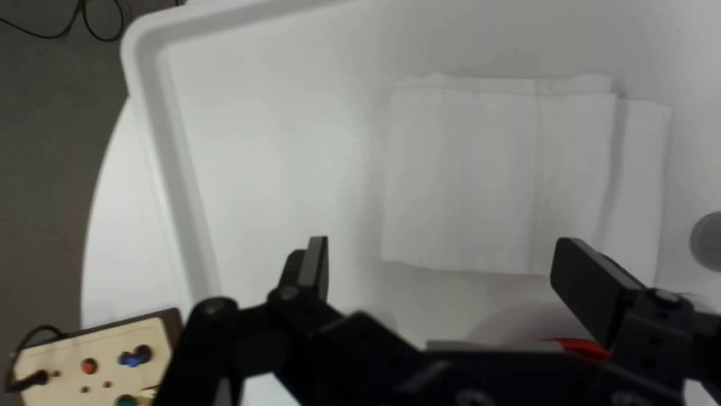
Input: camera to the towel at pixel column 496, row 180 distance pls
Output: 32.9 centimeters
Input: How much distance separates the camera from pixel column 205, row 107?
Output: 36.2 centimeters
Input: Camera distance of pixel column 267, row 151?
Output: 35.9 centimeters
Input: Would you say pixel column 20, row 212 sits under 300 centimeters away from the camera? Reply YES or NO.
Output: YES
